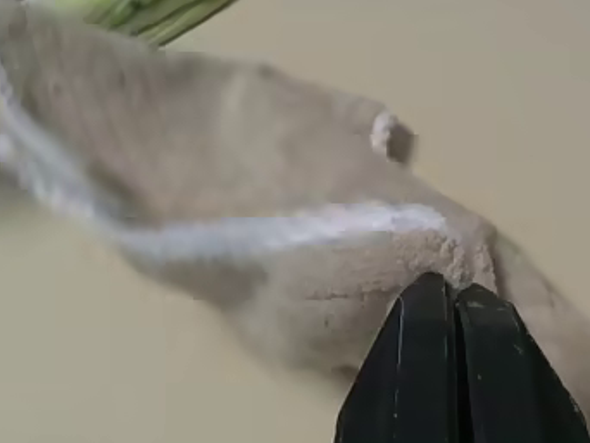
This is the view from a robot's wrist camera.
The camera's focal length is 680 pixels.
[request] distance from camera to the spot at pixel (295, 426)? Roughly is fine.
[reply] 28 cm
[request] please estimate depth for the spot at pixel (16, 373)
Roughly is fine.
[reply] 37 cm
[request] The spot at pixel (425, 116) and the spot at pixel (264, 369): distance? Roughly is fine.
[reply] 17 cm
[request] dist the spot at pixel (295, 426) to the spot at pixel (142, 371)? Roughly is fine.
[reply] 9 cm
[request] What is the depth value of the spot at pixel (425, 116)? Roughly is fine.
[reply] 38 cm
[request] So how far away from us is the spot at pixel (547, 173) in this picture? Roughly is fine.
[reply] 32 cm
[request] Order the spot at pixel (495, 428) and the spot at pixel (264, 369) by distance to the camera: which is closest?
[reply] The spot at pixel (495, 428)
